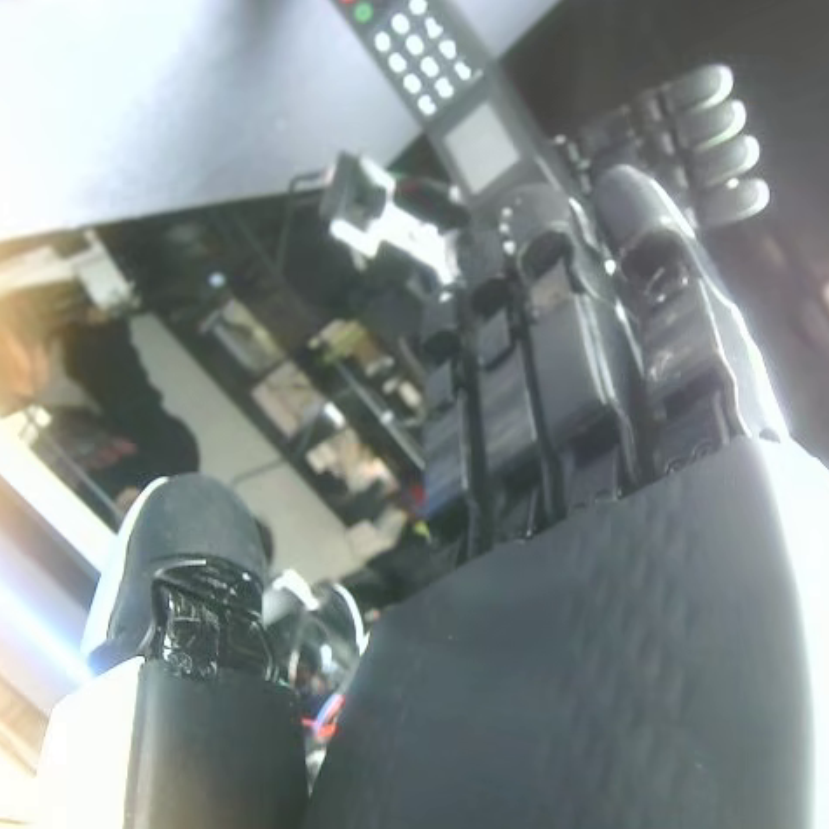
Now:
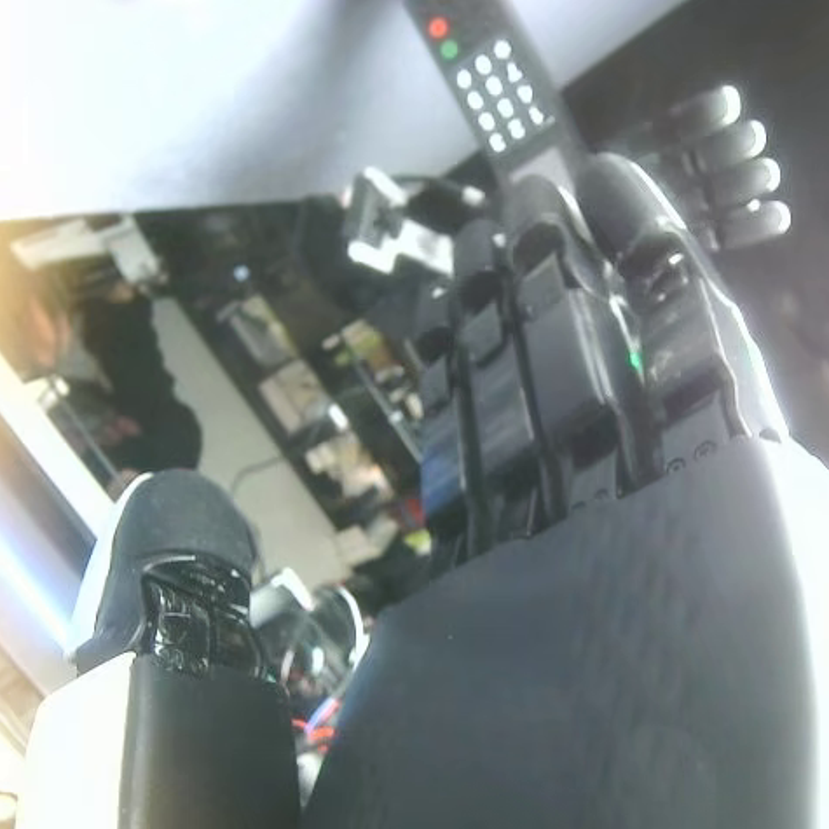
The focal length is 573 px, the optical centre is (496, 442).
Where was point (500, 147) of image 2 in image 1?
[430, 109]
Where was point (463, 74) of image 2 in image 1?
[381, 36]
